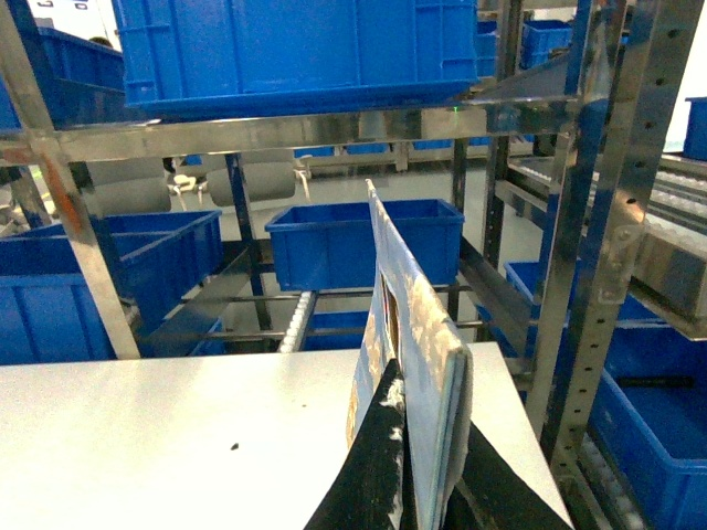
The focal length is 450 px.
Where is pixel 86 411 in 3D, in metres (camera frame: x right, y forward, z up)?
(-0.370, 0.593, -0.183)

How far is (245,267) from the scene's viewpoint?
52.09 inches

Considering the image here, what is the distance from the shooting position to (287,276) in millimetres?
1095

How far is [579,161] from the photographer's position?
0.537 meters

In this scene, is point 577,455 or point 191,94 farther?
point 577,455

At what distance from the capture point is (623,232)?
602 mm

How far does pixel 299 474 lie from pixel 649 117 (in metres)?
0.580

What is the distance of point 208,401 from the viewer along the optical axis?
23.37 inches

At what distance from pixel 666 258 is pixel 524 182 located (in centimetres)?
62.6

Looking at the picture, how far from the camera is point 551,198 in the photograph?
586mm

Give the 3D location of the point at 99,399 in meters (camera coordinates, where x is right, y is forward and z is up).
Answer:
(-0.363, 0.611, -0.171)

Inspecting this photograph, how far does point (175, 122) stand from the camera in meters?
0.550

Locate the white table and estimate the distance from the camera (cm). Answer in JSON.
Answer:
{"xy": [166, 431], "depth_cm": 55.3}

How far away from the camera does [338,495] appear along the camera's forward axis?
0.063m

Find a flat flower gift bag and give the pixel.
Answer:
(414, 314)

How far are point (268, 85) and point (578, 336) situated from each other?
586mm

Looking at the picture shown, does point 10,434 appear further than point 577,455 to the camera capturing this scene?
No

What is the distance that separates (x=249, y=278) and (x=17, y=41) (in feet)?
3.039

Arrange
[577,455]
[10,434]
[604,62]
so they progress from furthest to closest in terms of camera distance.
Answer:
[577,455]
[10,434]
[604,62]
